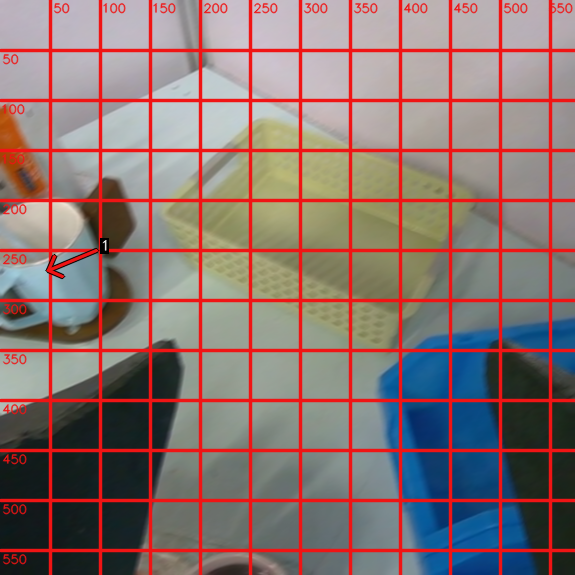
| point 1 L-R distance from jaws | 24.4 centimeters left |
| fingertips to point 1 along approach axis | 21.0 centimeters |
